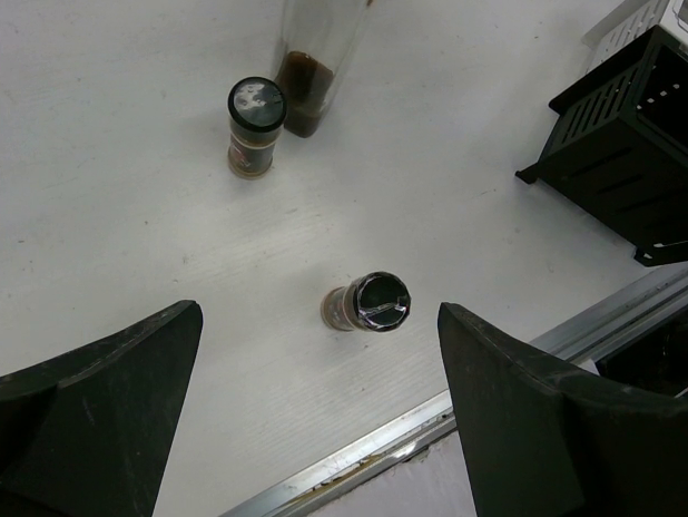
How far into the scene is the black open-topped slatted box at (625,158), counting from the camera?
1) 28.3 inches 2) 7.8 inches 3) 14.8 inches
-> 3
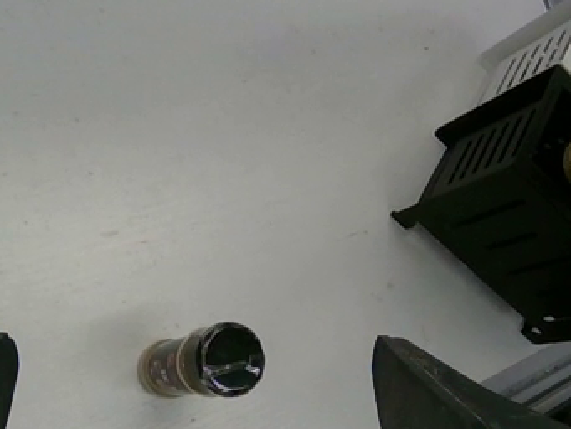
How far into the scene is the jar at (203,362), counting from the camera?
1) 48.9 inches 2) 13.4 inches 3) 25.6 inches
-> 2
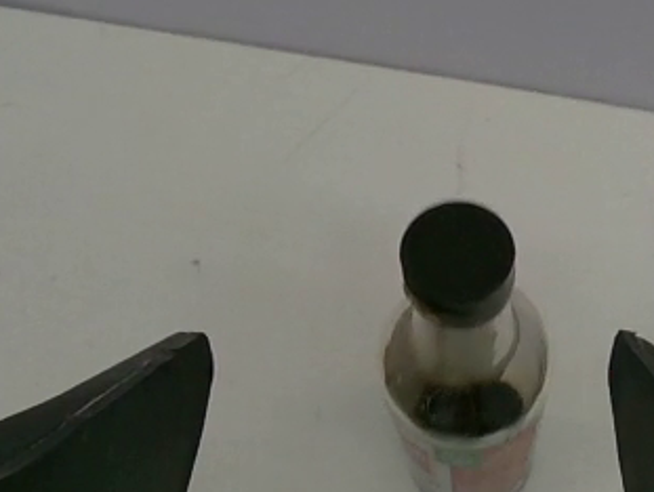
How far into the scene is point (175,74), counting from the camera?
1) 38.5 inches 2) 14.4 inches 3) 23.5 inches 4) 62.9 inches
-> 3
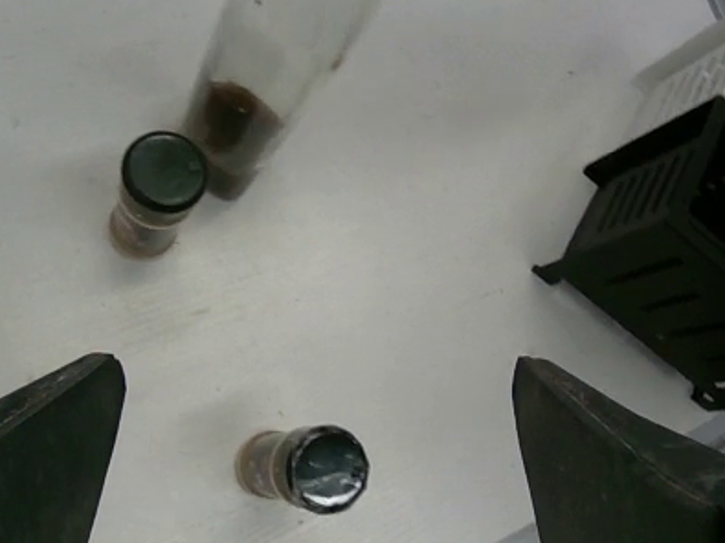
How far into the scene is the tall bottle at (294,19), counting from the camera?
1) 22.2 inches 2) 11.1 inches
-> 2
